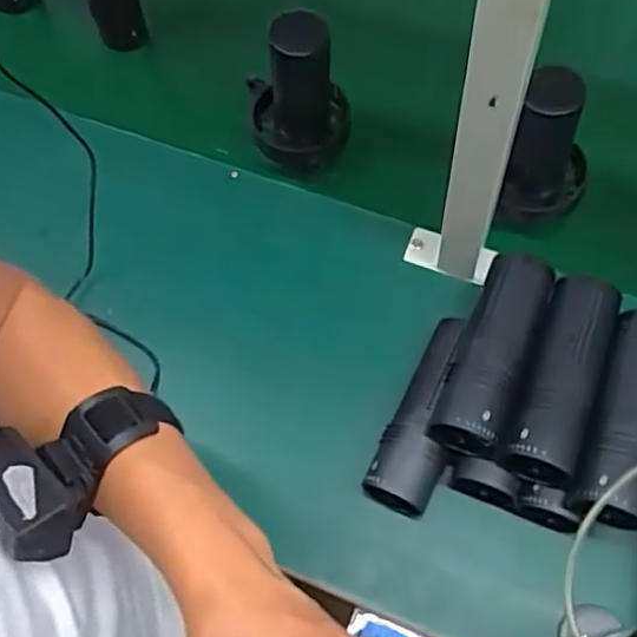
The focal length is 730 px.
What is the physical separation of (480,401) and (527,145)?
233 millimetres

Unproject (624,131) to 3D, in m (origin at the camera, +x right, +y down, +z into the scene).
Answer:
(0.350, -0.213, 0.826)

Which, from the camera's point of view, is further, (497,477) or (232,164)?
(232,164)

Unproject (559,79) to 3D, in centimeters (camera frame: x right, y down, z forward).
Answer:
(19.6, -19.4, 59.0)

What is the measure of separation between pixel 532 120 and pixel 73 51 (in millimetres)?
614

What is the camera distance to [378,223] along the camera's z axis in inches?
28.85

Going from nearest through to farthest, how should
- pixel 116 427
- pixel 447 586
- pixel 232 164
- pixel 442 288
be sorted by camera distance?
pixel 116 427
pixel 447 586
pixel 442 288
pixel 232 164

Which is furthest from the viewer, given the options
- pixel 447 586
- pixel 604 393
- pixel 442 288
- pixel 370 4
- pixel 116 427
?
pixel 370 4

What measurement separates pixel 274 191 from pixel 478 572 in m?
0.42

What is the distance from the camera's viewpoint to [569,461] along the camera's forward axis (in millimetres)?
529

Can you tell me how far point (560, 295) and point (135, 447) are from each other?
372 millimetres

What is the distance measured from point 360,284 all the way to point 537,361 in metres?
0.21

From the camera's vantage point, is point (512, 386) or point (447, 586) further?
point (447, 586)

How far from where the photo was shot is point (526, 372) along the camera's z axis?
55.5 cm

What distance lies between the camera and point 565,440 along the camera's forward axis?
0.53m

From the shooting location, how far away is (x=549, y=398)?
542 mm

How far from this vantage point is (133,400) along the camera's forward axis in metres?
0.37

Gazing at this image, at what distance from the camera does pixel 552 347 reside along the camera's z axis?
56.2 centimetres

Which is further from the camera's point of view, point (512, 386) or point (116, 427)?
point (512, 386)

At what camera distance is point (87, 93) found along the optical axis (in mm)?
916

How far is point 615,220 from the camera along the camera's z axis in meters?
0.76

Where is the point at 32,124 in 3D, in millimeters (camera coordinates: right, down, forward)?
(-348, -236, 895)

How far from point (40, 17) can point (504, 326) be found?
709 mm
